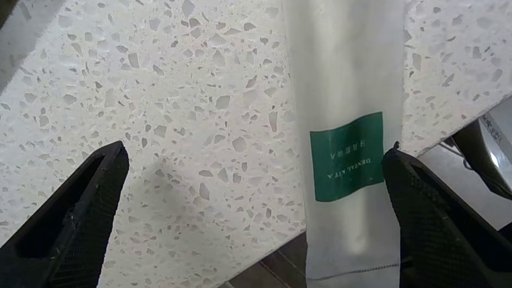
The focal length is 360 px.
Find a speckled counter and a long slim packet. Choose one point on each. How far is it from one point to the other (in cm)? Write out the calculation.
Speckled counter: at (150, 84), depth ~ 13.1 cm
Long slim packet: at (348, 138), depth ~ 12.2 cm
Difference across the image ~ 7.2 cm
Depth difference = 13.1 - 12.2 = 0.9 cm
Total distance = sqrt(difference across the image**2 + depth difference**2) = sqrt(7.2**2 + 0.9**2) = 7.3 cm
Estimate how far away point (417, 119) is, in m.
0.127
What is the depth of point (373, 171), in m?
0.133
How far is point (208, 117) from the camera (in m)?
0.135
